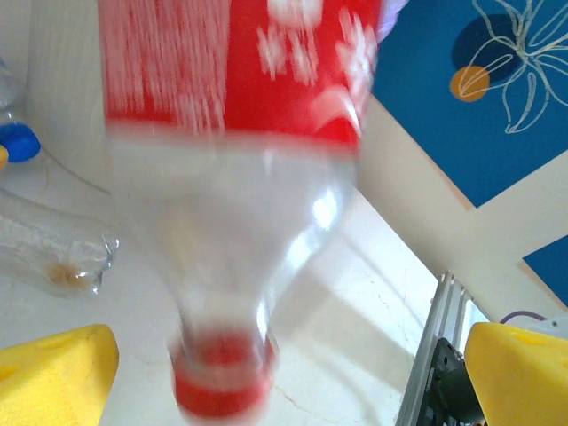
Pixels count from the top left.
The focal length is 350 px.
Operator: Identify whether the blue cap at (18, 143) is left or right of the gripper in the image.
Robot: Left.
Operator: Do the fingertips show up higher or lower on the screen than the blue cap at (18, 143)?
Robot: Lower.
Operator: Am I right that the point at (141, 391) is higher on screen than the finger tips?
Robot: No.
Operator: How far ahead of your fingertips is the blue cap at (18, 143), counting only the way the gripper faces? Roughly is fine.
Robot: 0.20 meters.
